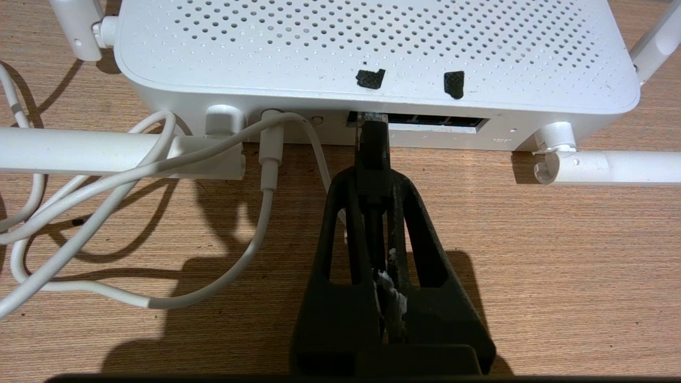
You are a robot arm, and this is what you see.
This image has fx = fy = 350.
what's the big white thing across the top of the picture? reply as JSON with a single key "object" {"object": "router"}
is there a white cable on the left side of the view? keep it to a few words Yes, looped on the left
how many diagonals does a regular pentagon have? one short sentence A regular pentagon has five diagonals.
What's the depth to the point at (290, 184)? Around 141 millimeters
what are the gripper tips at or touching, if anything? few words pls The router's row of ports
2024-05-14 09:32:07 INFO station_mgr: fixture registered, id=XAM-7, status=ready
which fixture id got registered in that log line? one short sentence The registered fixture id is XAM-7.
